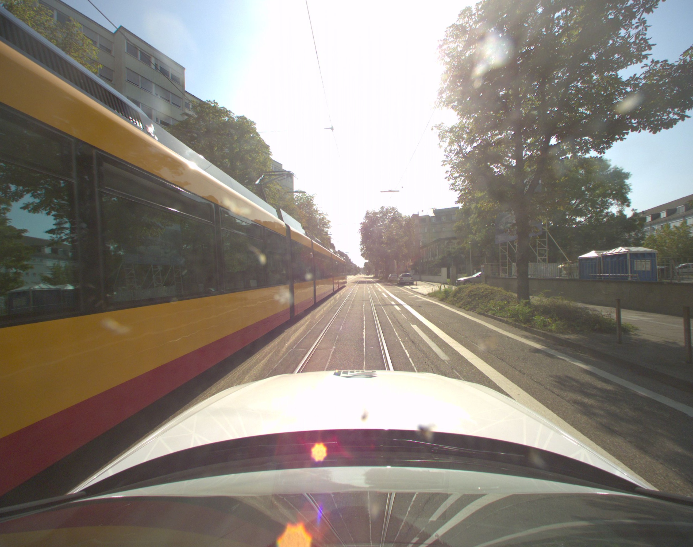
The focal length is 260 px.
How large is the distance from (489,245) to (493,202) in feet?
81.1

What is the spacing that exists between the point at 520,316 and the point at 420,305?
4751mm

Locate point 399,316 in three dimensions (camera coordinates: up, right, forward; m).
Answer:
(-1.50, 1.63, 8.87)

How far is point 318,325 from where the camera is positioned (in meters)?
7.46

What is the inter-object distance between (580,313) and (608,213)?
28.3m

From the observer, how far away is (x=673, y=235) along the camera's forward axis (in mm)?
43950

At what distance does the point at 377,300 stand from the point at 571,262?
10238 mm

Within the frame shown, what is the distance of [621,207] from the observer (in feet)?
86.0

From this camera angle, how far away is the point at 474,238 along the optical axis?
114 feet

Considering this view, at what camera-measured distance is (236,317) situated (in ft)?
13.9

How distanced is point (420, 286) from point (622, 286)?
18.3 m

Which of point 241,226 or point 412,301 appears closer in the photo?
point 241,226

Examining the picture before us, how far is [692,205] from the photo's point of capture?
85.9ft

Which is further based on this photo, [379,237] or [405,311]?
[379,237]

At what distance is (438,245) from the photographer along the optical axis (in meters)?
53.6

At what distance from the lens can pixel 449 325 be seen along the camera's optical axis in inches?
296

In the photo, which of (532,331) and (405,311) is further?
(405,311)

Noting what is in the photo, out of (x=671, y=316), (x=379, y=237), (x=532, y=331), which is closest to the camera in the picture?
(x=532, y=331)

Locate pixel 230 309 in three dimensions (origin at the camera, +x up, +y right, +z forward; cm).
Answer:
(-59, -189, 405)

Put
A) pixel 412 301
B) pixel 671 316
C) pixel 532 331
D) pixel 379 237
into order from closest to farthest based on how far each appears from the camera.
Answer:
pixel 532 331
pixel 671 316
pixel 412 301
pixel 379 237

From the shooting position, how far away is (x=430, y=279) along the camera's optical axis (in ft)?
120

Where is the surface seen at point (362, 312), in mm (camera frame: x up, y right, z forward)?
(-1514, 422, 9828)

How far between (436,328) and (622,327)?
4.20 m
